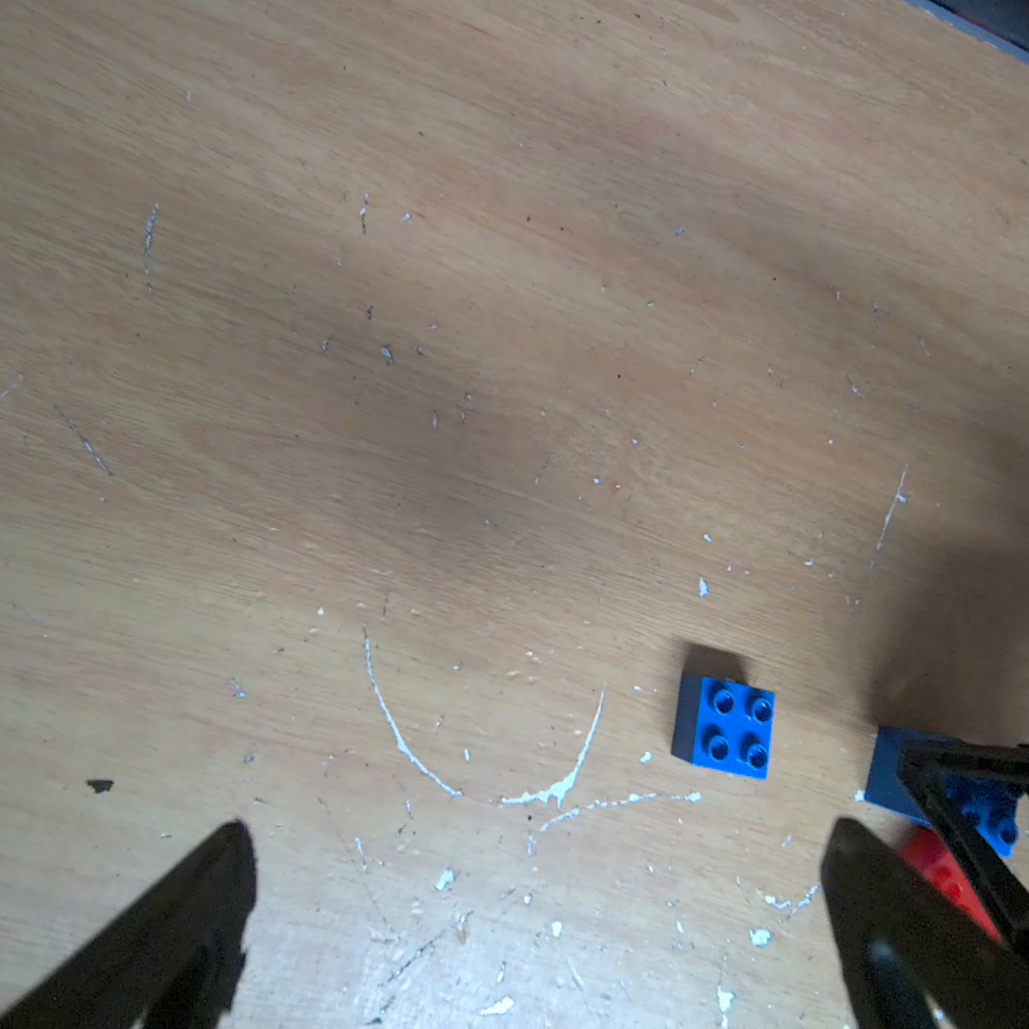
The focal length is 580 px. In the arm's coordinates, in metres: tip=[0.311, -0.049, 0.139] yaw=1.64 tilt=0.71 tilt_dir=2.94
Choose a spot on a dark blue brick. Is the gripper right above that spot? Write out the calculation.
Dark blue brick: pixel (726, 713)
Going straight down, the gripper lands at: (447, 734)
Offset right in the picture ≈ 0.107 m
Offset up in the picture ≈ 0.008 m
Picture right, in the arm's axes = (cos(yaw), sin(yaw)) = (cos(1.64), sin(1.64)) = (-0.069, 0.998)
Picture up, in the arm's axes = (-sin(yaw), cos(yaw)) = (-0.998, -0.069)
Move = offset right · picture right + offset up · picture up = 0.107 · (-0.069, 0.998) + 0.008 · (-0.998, -0.069) = (-0.015, 0.106) m
Goal = tip + move = (0.311, -0.049) + (-0.015, 0.106) = (0.296, 0.057) m
Distance to move = √((-0.015)² + 0.106²) = 0.107 m
Lined up (within 0.02 m)? 0.107 ≥ 0.02, so no
